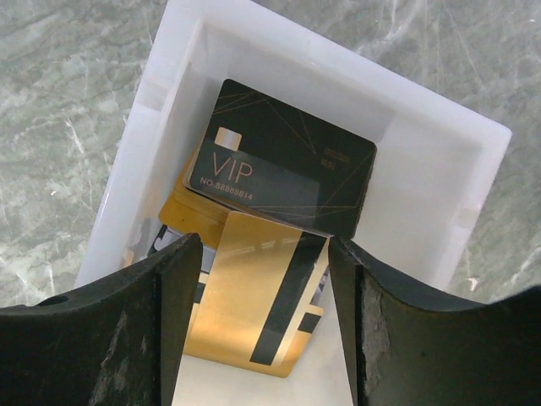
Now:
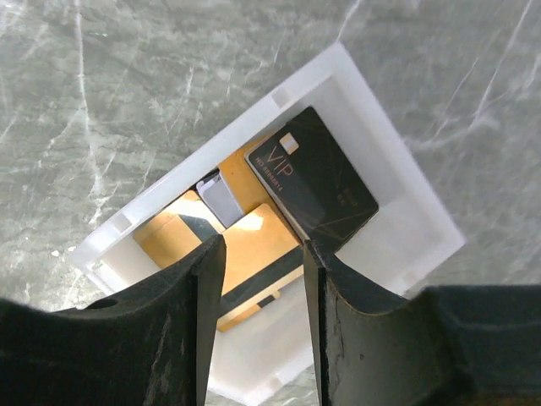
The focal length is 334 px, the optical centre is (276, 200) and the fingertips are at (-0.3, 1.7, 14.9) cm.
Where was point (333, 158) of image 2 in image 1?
[289, 122]
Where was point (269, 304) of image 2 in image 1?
[317, 325]
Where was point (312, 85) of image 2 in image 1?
[186, 54]
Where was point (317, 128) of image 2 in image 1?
[249, 100]
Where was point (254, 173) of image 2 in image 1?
[209, 198]
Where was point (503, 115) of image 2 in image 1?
out of view
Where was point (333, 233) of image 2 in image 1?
[341, 207]
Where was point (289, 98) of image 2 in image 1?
[165, 90]
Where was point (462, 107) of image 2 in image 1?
out of view
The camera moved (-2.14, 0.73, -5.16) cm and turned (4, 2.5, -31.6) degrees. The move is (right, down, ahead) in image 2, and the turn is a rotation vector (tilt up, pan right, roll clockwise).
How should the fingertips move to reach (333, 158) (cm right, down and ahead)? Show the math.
In image 1: (289, 122)
Lens distortion: small
Corrected for the turn = (289, 122) rotated by (-4, -2.5, 31.6) degrees = (307, 159)
Parallax in x = 307 - 333 = -26 px
Pixels from centre = 307 - 276 = 31 px
Depth = (focal length * move right - pixels from centre * move ahead) / parallax = (334 * (-2.14) - 31 * (-5.16)) / (-26) = (-714.76 - (-159.96)) / (-26) = -554.8 / (-26) = 21.3 cm
Right of the camera = (x - centre x) * depth / focal length = (333 - 276) * 21.3 / 334 = 3.6 cm
Down from the camera = (y - centre y) * depth / focal length = (158 - 200) * 21.3 / 334 = -2.7 cm
Offset = (right, down, depth) - fingertips = (3.6, -2.7, 21.3) - (-0.3, 1.7, 14.9) = (3.9, -4.4, 6.4) cm
Would the fingertips close on that exact spot? no
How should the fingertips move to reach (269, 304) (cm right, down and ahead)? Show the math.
In image 1: (317, 325)
Lens distortion: small
Corrected for the turn = (317, 325) rotated by (-4, -2.5, 31.6) degrees = (224, 350)
Parallax in y = 350 - 304 = 46 px
Pixels from centre = 350 - 200 = 150 px
Depth = (focal length * move down - pixels from centre * move ahead) / parallax = (334 * 0.73 - 150 * (-5.16)) / 46 = (243.82 - (-774)) / 46 = 1017.82 / 46 = 22.1 cm
Right of the camera = (x - centre x) * depth / focal length = (269 - 276) * 22.1 / 334 = -0.5 cm
Down from the camera = (y - centre y) * depth / focal length = (304 - 200) * 22.1 / 334 = 6.9 cm
Offset = (right, down, depth) - fingertips = (-0.5, 6.9, 22.1) - (-0.3, 1.7, 14.9) = (-0.2, 5.2, 7.2) cm
Would the fingertips close on that exact spot? no
